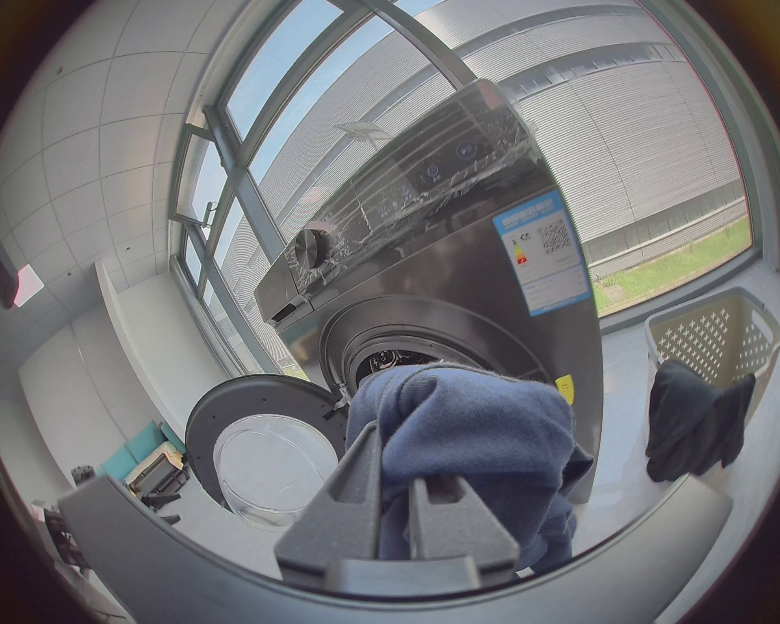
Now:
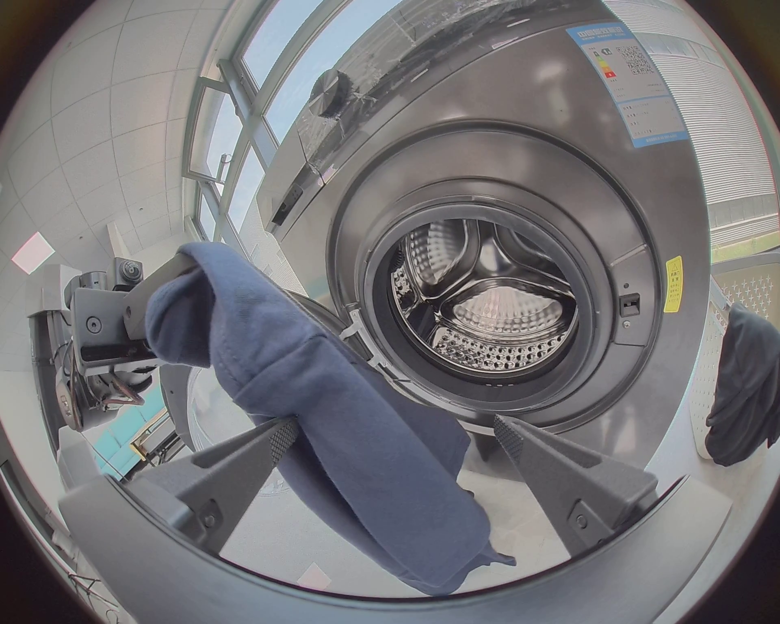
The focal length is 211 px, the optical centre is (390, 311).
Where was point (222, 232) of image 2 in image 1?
[207, 274]
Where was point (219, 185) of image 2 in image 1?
[205, 229]
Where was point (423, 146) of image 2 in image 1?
[384, 303]
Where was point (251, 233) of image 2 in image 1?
[237, 278]
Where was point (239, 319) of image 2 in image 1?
moved
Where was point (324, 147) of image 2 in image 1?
[311, 288]
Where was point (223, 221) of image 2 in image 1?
[209, 264]
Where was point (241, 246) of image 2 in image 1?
[227, 290]
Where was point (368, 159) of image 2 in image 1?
[346, 303]
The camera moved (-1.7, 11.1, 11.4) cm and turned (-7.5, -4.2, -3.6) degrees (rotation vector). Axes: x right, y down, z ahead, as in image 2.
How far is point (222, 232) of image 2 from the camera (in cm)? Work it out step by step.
Same point in image 1: (207, 274)
Lens distortion: too large to triangulate
Depth ~ 213.2 cm
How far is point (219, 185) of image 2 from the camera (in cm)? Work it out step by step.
Same point in image 1: (205, 229)
Lens distortion: too large to triangulate
Depth ~ 184.2 cm
